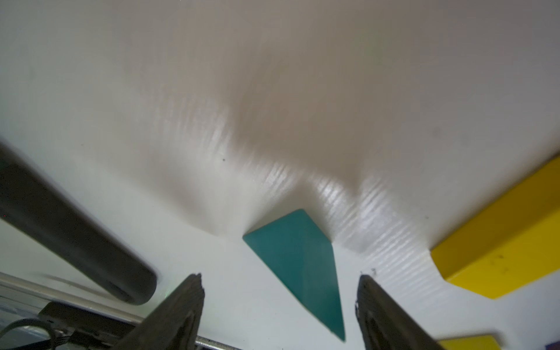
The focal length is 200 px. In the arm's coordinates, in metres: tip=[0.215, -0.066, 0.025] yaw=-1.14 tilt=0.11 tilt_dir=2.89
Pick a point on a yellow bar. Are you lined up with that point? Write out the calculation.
Yellow bar: pixel (502, 250)
Where the gripper would land: (281, 251)
Gap right in the picture: about 0.086 m
Gap up in the picture: about 0.031 m
Picture right, in the arm's axes = (cos(yaw), sin(yaw)) = (cos(-1.14), sin(-1.14)) = (0.418, -0.909)
Picture up, in the arm's axes = (-sin(yaw), cos(yaw)) = (0.909, 0.418)
Move = gap right * picture right + gap up * picture up = 0.086 * (0.418, -0.909) + 0.031 * (0.909, 0.418) = (0.064, -0.065) m
Target = tip + move = (0.215, -0.066) + (0.064, -0.065) = (0.279, -0.131) m
Distance to move = sqrt(0.064^2 + (-0.065)^2) = 0.091 m
Lined up (within 0.02 m)? 0.091 >= 0.02, so no
